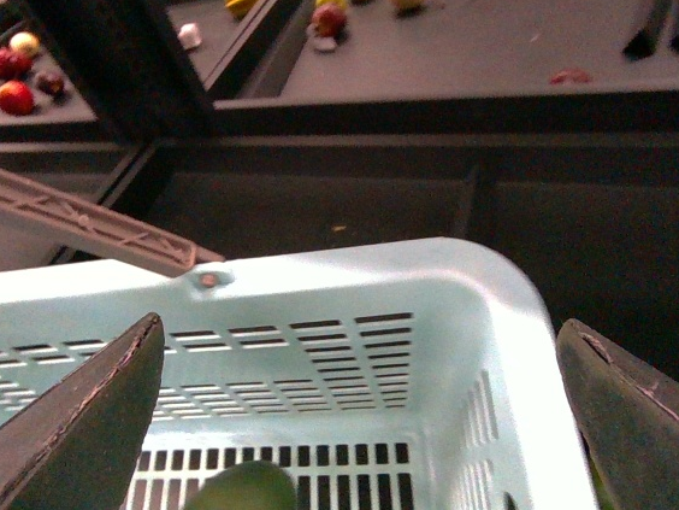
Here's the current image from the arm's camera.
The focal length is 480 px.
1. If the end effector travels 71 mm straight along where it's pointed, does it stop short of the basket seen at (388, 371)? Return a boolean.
True
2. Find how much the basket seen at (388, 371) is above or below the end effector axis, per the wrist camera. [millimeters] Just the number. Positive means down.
134
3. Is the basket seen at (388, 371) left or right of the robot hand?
right
